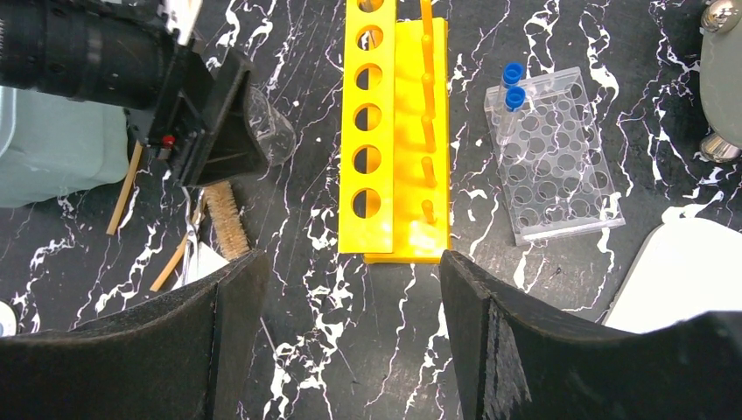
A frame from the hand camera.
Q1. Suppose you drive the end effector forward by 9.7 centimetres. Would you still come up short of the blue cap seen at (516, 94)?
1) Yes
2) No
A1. 1

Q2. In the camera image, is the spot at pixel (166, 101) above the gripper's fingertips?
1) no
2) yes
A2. 2

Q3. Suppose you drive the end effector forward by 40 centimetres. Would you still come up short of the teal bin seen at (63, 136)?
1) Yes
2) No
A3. 2

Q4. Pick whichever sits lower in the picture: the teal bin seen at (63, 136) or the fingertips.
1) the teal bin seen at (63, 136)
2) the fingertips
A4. 2

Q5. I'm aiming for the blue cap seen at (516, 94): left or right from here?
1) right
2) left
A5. 1

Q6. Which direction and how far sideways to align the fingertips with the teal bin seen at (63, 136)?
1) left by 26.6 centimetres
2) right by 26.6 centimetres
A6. 1

